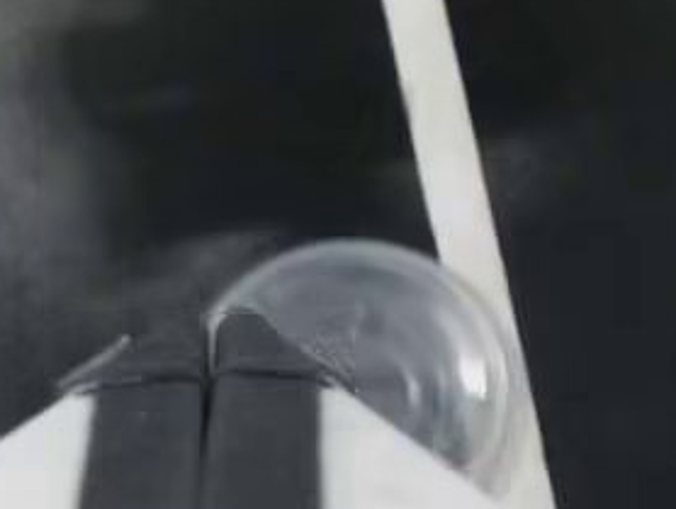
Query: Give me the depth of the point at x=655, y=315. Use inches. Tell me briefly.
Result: Around 9.0 inches.
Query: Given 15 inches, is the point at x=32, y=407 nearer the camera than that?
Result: yes
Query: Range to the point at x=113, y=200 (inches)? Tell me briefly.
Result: 9.9 inches.
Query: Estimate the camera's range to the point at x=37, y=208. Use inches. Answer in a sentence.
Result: I'd estimate 10.0 inches.
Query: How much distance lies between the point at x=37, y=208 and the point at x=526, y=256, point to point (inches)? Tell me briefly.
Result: Roughly 3.1 inches in a straight line.
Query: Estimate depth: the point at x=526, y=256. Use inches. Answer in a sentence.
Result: That's 9.3 inches.
